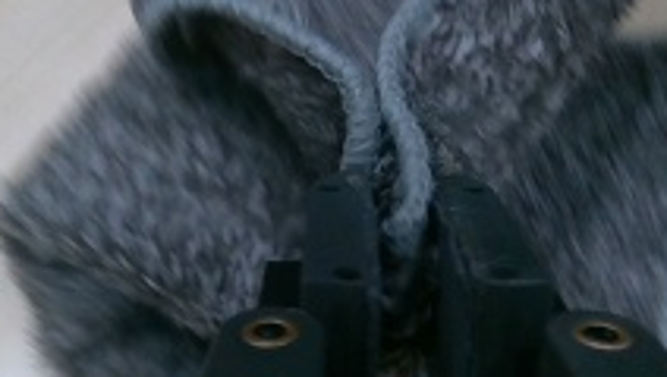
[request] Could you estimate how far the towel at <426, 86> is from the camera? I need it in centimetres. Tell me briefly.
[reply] I'd say 13.9 centimeters.
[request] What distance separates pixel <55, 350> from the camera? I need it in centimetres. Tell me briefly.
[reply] It's 15.2 centimeters away.
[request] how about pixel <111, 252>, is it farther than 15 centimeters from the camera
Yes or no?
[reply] No.
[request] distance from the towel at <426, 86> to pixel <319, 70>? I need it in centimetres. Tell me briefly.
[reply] That's roughly 2.4 centimeters.
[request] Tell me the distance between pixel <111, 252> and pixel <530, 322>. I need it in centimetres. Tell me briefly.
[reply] Just about 7.5 centimeters.
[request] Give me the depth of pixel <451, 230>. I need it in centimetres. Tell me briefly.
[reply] Close to 9.0 centimeters.
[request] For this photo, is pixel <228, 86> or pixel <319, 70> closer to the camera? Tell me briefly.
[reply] pixel <319, 70>
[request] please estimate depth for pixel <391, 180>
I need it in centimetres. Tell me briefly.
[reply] I'd estimate 11.4 centimeters.
